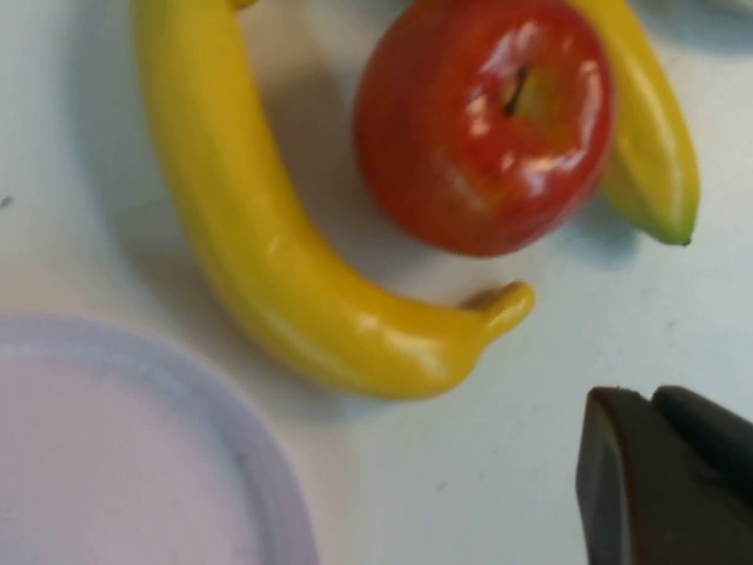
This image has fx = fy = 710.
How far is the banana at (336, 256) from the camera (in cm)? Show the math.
Actual size ≈ 14.4 cm
Edges: (136, 52), (459, 382)
Apparent size = √((459 - 136)² + (382 - 52)²) = 462 px
Depth = focal length × actual size / apparent size = 710 × 14.4 / 462 = 22.1 cm
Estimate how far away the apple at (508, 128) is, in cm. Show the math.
Actual size ≈ 7.5 cm
Edges: (353, 128), (612, 128)
Apparent size = 612 - 353 = 259 px
Depth = focal length × actual size / apparent size = 710 × 7.5 / 259 = 20.6 cm
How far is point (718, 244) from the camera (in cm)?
27.5
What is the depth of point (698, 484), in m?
0.081
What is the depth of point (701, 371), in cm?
27.3
